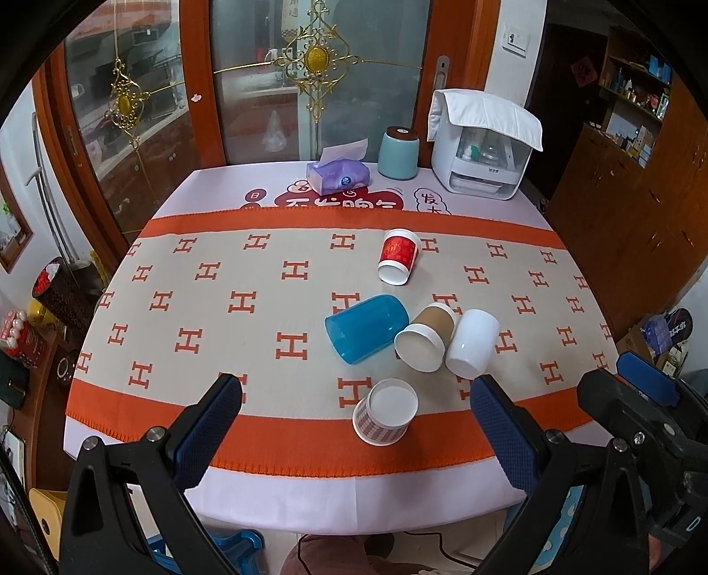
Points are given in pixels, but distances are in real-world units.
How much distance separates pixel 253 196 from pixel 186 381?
469mm

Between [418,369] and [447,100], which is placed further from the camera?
[447,100]

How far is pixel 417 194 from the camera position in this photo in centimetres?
65.4

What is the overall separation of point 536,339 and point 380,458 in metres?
0.342

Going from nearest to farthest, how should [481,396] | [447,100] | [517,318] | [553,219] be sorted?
[481,396]
[517,318]
[447,100]
[553,219]

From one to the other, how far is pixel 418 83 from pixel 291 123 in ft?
1.290

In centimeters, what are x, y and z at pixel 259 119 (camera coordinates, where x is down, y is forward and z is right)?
(-53.9, 64.8, -27.6)

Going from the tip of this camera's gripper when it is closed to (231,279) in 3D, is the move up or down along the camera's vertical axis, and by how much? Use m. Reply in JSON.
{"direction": "up", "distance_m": 0.071}

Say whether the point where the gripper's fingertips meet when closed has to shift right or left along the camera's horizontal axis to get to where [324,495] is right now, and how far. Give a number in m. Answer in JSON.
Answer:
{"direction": "left", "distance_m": 0.034}

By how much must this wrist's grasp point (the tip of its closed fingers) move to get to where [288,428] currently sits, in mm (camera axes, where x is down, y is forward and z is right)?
(128, 181, -81)

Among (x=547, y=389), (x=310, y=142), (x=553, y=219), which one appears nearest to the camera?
(x=547, y=389)

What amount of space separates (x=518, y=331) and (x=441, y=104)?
1.995 ft

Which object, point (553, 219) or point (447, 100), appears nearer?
point (447, 100)

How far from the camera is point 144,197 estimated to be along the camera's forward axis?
2.874ft

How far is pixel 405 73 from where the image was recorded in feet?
1.828

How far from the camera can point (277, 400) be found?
333 millimetres

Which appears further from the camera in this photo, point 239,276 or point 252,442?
point 239,276

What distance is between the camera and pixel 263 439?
0.981 ft

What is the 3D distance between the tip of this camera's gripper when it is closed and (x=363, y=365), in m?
0.248

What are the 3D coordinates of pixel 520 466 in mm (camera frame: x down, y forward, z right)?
(53, 62, 53)

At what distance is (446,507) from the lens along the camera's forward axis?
0.834 feet

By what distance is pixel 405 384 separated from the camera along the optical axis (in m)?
0.272

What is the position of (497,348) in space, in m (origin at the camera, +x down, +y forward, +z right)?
(0.080, 0.396, 0.236)

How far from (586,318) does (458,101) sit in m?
0.574

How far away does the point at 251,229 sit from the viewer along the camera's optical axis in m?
0.532

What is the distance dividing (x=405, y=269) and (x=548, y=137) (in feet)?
10.041

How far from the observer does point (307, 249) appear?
0.503 metres
